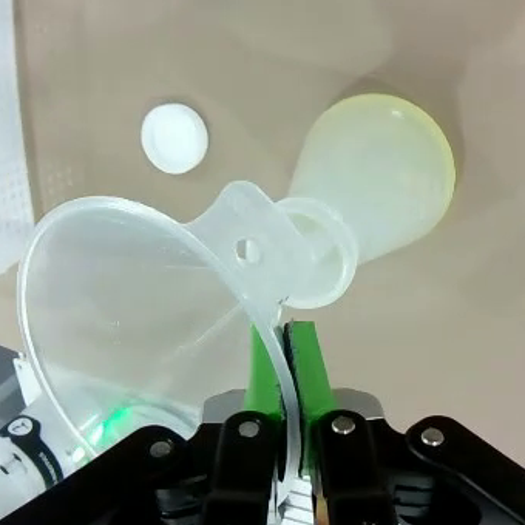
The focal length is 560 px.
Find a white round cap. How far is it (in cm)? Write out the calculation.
Pixel: (173, 132)
Edges: (174, 104), (174, 173)
Size in the image = 173 - 104 = 69 px
Actual size ≈ 5.6 cm
Depth = focal length * actual size / size in the image = 560 * 5.6 / 69 = 45.4 cm
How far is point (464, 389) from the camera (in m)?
0.40
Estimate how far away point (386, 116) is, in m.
0.36
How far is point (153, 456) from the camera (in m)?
0.10
